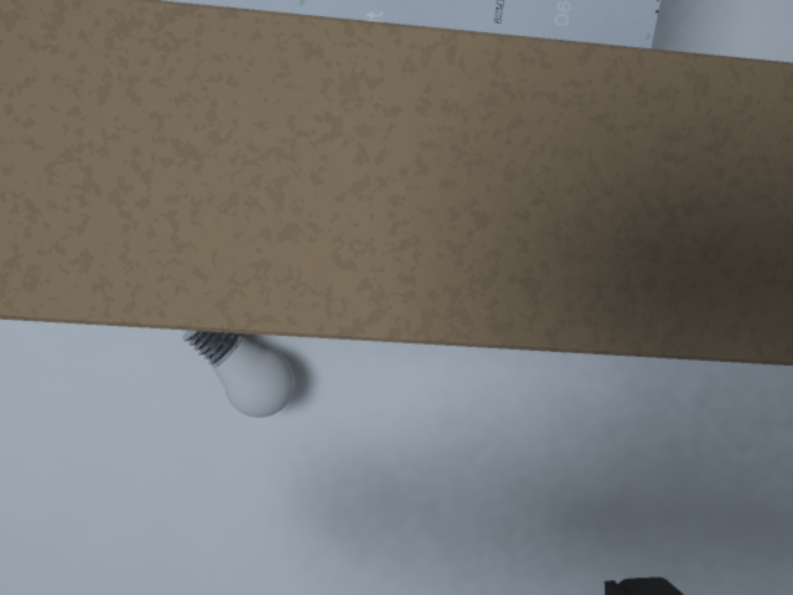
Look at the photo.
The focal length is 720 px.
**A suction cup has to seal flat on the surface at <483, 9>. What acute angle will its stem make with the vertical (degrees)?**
0

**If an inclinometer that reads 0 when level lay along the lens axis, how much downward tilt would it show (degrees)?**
71

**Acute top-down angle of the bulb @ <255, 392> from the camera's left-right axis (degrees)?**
48

